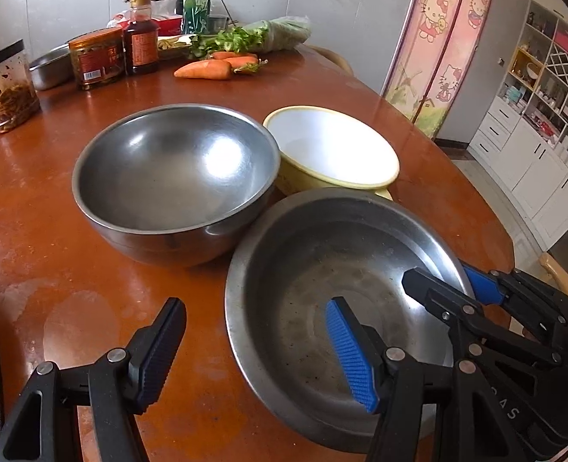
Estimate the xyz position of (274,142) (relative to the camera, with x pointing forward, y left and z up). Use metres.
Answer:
(0.147, 0.005, 0.051)

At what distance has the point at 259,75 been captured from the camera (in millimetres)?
399

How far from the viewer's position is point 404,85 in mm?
1509

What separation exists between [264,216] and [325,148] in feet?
0.459

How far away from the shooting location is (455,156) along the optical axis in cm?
227.5

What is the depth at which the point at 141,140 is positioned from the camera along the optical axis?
0.497ft

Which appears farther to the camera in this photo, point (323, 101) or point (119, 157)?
point (323, 101)

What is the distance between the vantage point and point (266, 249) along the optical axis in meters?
0.132

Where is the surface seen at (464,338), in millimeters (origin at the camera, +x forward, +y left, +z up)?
(93, -84, -48)

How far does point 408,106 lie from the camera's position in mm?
1675

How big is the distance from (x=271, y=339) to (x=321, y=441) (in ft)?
0.201

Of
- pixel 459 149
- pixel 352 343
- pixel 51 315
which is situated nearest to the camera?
pixel 352 343

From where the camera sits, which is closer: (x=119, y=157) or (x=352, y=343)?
(x=352, y=343)

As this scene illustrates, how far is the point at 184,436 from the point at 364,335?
0.101 m

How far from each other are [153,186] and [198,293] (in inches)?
2.86

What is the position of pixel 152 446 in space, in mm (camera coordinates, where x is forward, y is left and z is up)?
(87, 62, -109)

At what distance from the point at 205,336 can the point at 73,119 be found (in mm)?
335

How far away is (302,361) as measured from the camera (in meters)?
0.132

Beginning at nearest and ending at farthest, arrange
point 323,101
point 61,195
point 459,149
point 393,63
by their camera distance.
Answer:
1. point 61,195
2. point 323,101
3. point 393,63
4. point 459,149

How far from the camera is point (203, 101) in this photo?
305 millimetres

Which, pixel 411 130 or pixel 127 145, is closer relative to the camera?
pixel 127 145

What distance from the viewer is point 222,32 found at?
0.387m

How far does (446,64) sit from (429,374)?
2.201 meters
